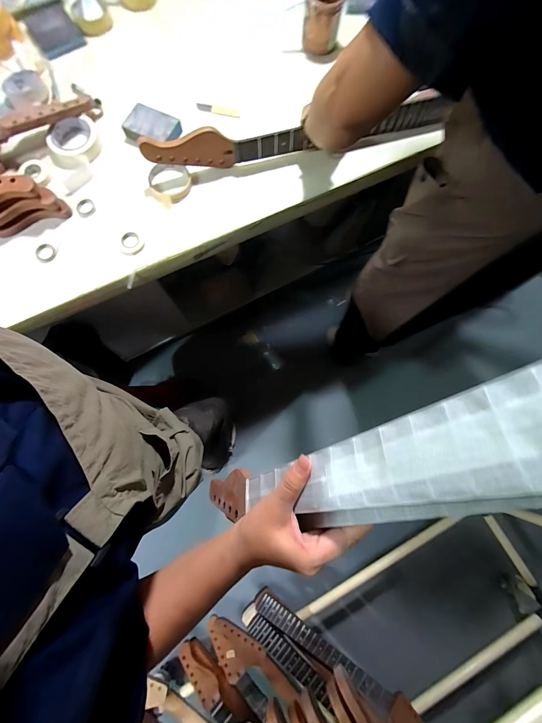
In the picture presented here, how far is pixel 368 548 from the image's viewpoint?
3.485ft

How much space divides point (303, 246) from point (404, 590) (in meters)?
1.419

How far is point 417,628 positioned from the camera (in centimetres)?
102.0

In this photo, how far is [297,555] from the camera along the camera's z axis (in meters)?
0.233

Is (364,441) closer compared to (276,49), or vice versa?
(364,441)

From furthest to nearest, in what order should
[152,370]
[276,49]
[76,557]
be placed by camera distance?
[152,370], [276,49], [76,557]

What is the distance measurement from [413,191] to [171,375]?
1087mm

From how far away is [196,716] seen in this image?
0.797 m

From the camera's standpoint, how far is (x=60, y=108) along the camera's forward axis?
0.574 metres

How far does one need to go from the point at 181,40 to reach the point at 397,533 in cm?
177.8

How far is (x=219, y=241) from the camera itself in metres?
0.578

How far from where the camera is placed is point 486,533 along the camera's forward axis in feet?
3.929

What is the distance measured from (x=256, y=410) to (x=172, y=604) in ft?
3.241

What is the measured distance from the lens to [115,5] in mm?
712

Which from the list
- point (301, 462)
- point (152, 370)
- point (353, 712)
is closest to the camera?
point (301, 462)

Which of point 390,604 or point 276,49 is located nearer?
point 276,49

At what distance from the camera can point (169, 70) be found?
898 mm

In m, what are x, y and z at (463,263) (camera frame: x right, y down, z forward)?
(0.344, -0.176, 0.510)

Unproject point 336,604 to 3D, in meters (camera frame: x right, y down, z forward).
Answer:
(0.253, 0.933, 1.096)

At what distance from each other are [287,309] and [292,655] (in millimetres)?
1218

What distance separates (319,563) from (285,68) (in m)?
1.107

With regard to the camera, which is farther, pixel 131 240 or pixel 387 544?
pixel 387 544

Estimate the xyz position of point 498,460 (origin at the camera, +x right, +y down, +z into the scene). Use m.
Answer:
(0.104, 0.045, 0.130)
